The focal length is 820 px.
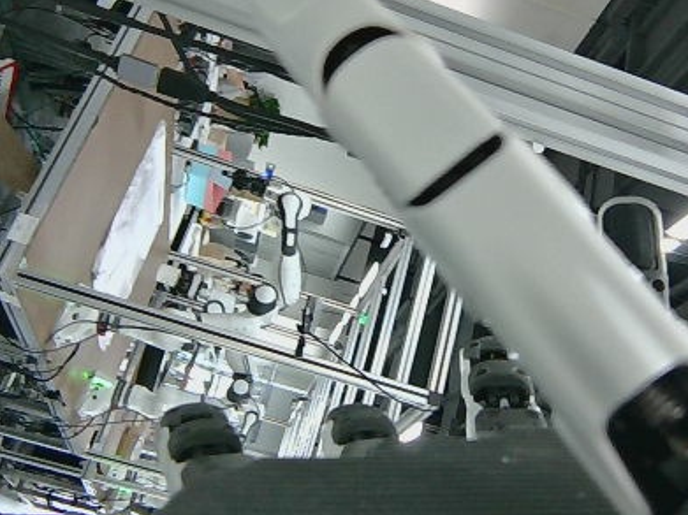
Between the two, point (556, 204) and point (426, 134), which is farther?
point (426, 134)

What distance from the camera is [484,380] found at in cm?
23.9

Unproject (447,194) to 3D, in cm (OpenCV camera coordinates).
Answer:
(2.1, -1.3, 16.1)

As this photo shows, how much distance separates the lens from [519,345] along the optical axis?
117mm

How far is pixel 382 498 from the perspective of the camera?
122 mm

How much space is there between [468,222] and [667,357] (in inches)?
2.37

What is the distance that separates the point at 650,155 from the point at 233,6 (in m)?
0.27

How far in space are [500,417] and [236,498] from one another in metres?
0.11

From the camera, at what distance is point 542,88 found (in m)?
0.49

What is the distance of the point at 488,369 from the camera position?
9.61 inches

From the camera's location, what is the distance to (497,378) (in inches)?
9.38

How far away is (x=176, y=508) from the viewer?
0.12 meters

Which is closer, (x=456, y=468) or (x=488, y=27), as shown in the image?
(x=456, y=468)

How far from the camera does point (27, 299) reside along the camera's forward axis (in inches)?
88.80

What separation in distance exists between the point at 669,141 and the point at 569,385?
0.44 meters

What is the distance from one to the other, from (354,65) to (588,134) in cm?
34.9

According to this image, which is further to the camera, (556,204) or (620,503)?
(556,204)

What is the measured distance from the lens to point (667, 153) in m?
0.50

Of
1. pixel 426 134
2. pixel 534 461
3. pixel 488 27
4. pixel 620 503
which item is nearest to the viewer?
pixel 620 503

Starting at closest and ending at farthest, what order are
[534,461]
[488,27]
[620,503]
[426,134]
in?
[620,503] → [534,461] → [426,134] → [488,27]

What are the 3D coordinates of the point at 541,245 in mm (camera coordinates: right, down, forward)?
(31, -2, 127)

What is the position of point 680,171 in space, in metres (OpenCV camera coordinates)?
(0.216, -0.055, 0.507)

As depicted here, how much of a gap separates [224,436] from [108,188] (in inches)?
98.45
